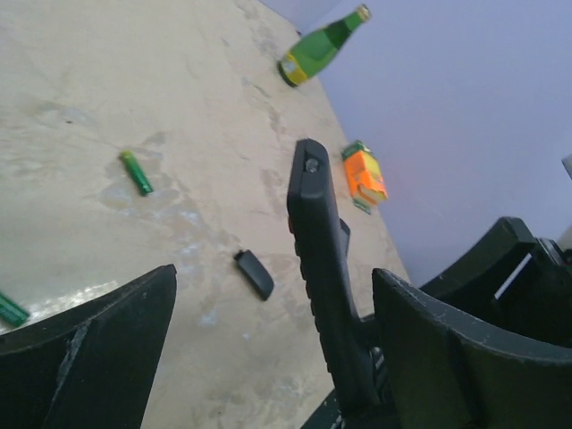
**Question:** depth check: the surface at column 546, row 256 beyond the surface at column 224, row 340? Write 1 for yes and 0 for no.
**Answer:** 0

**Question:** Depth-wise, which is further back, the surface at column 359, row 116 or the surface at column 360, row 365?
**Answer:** surface at column 359, row 116

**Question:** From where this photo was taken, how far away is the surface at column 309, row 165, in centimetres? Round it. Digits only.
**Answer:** 13

